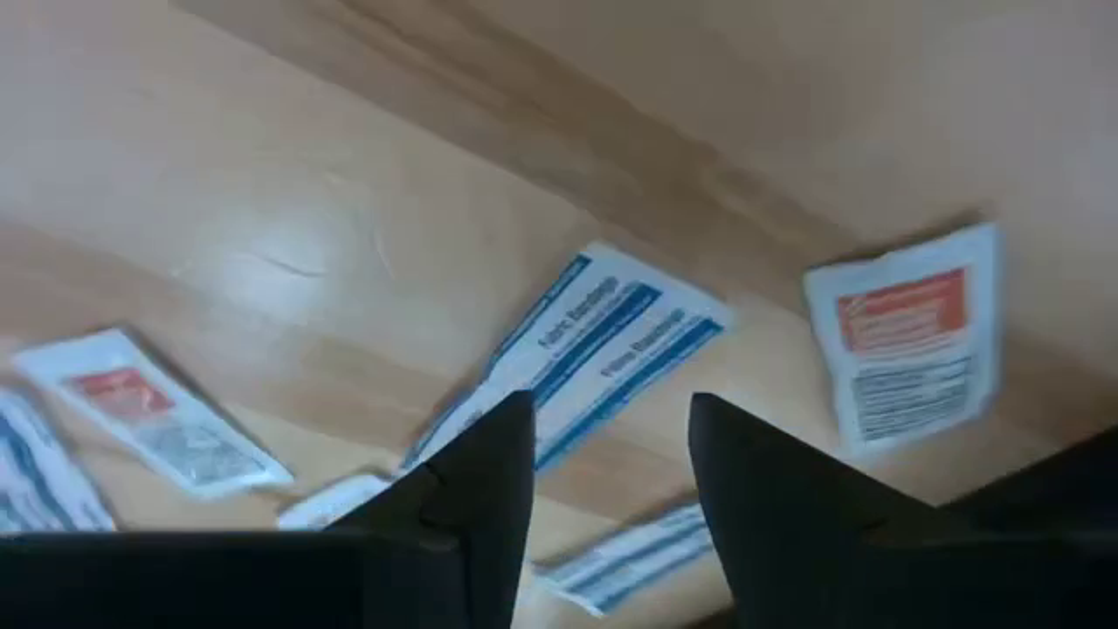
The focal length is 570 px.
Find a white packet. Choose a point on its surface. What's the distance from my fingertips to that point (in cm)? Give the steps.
Where the fingertips would meet: pixel (613, 413), depth ~ 10.9 cm
White packet: pixel (95, 369), depth ~ 12.6 cm
Forward = object depth - fingertip depth = 12.6 - 10.9 = 1.7 cm
Right of the fingertips ~ -11.5 cm
Down from the fingertips ~ -0.7 cm
Straight-line distance = sqrt(forward**2 + right**2 + down**2) = sqrt(1.7**2 + (-11.5)**2 + (-0.7)**2) = 11.6 cm
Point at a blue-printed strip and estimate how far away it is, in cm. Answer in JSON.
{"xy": [704, 331], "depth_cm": 10.9}
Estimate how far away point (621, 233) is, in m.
0.09
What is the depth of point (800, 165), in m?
0.08
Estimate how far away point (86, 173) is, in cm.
9.0
